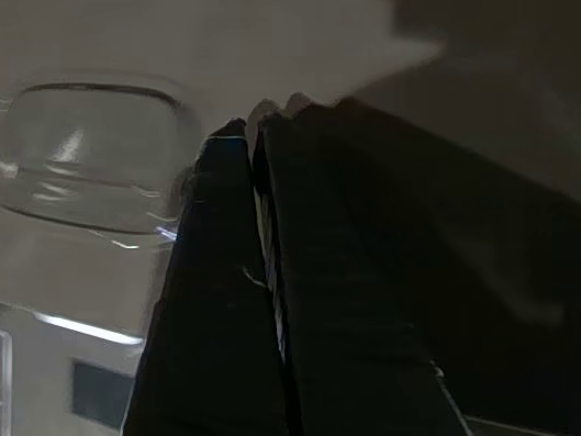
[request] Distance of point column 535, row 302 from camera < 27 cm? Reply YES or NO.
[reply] YES
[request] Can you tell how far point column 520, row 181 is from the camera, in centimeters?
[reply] about 13.4 cm
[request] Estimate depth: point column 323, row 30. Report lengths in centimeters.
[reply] about 14.5 cm
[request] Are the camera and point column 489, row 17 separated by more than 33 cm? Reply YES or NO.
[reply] NO
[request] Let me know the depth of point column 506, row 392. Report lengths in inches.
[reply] about 5.5 in
